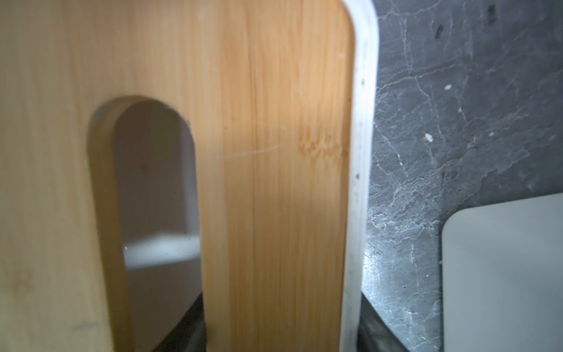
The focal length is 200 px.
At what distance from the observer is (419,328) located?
13.2 cm

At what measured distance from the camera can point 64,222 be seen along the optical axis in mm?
63

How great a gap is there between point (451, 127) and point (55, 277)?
186 mm

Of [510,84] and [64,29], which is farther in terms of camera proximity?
[510,84]

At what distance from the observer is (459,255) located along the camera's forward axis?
119 millimetres

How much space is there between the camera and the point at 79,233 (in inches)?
2.51

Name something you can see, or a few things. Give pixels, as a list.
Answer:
- wall [354, 244]

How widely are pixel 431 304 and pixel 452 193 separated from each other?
7.0 centimetres

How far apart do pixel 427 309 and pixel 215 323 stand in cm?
14.2

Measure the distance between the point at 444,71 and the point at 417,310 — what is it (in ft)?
0.46

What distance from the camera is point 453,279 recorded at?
0.12m

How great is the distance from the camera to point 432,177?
0.12 meters

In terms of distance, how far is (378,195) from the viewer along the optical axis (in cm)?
11.7

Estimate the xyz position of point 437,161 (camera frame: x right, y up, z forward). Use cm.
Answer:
(9.1, 0.4, 11.4)

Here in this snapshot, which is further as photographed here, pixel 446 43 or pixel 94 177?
pixel 446 43

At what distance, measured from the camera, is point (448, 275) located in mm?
121

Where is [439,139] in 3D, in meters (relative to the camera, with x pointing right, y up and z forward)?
(0.091, 0.016, 0.112)
